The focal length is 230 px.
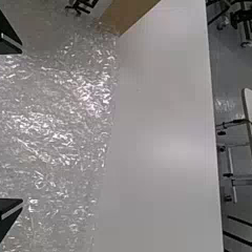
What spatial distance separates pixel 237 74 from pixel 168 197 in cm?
292.2

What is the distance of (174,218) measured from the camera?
0.341m

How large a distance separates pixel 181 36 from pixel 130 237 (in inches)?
15.21

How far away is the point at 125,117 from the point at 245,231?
2268 millimetres

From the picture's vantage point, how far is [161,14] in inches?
17.15

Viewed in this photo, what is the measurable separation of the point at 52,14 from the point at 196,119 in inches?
11.91

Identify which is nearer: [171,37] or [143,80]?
[143,80]

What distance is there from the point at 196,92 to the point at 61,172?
1.066ft

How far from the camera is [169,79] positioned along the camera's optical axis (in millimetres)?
409

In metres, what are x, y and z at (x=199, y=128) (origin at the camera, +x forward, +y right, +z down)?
(0.435, 0.139, 0.005)

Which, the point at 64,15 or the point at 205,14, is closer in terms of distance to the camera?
the point at 64,15

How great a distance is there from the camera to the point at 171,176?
357mm

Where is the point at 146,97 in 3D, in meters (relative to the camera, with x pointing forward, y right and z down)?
(0.360, 0.032, -0.046)

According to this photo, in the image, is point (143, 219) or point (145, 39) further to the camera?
point (145, 39)

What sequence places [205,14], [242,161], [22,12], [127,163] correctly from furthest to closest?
1. [242,161]
2. [205,14]
3. [127,163]
4. [22,12]

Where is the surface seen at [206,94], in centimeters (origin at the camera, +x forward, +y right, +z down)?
(47.8, 16.9, -6.5)

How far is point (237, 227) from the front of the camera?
6.602ft

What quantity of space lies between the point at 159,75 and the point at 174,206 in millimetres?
215

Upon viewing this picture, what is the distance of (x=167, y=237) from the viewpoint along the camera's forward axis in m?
0.323

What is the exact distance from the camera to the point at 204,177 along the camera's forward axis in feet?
1.348

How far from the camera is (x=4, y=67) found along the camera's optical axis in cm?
22.6

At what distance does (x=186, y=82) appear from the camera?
441 mm

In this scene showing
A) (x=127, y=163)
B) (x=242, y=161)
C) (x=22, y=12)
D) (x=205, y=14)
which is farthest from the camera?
(x=242, y=161)
